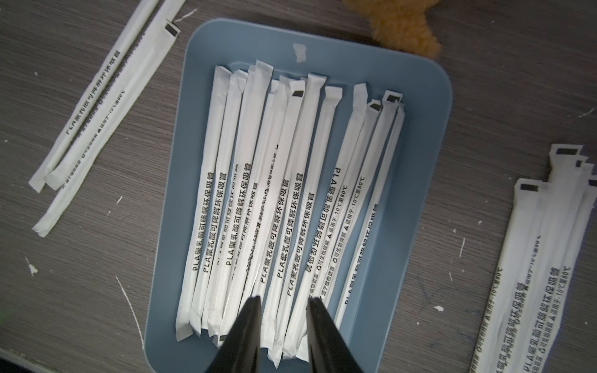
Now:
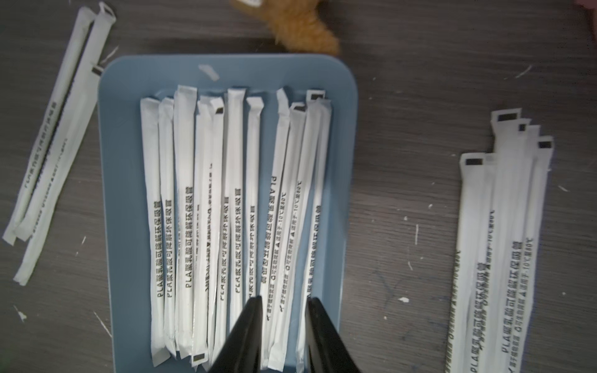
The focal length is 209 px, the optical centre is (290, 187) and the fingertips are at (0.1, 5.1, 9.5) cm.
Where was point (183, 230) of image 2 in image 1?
[235, 206]
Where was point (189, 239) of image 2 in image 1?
[238, 216]
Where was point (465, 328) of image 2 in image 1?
[495, 342]
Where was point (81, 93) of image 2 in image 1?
[150, 47]
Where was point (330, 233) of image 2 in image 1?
[382, 232]
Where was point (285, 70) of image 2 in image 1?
[379, 66]
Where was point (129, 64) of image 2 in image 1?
[224, 28]
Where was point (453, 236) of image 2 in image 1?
[496, 254]
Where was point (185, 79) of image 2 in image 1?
[268, 55]
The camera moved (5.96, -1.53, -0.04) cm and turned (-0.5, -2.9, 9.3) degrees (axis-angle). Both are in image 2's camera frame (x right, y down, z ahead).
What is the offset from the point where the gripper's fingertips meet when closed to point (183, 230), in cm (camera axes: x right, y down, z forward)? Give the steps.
Match in image 1: (235, 206)
Lens distortion: small
Corrected for the turn = (235, 206) rotated by (0.5, 2.9, -9.3) degrees = (250, 212)
Disparity in x = 250 - 183 = 67 px
Pixels from centre = 250 - 290 = -40 px
Depth = (focal length * move right - pixels from centre * move ahead) / disparity = (209 * 5.96 - (-40) * (-0.04)) / 67 = (1245.64 - 1.6) / 67 = 1244.04 / 67 = 18.6 cm
Right of the camera: about -9.4 cm
Down from the camera: about 3.6 cm
From the fingertips = (right, down, depth) - fingertips = (-9.4, 3.6, 18.6) - (0.1, 5.1, 9.5) = (-9.5, -1.5, 9.1) cm
Between the fingers? no
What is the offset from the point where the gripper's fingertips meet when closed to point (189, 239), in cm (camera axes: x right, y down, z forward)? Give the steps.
Match in image 1: (238, 216)
Lens distortion: small
Corrected for the turn = (238, 216) rotated by (0.5, 2.9, -9.3) degrees = (254, 221)
Disparity in x = 254 - 189 = 65 px
Pixels from centre = 254 - 290 = -36 px
Depth = (focal length * move right - pixels from centre * move ahead) / disparity = (209 * 5.96 - (-36) * (-0.04)) / 65 = (1245.64 - 1.44) / 65 = 1244.2 / 65 = 19.1 cm
Right of the camera: about -9.2 cm
Down from the camera: about 4.5 cm
From the fingertips = (right, down, depth) - fingertips = (-9.2, 4.5, 19.1) - (0.1, 5.1, 9.5) = (-9.3, -0.6, 9.6) cm
Between the fingers? no
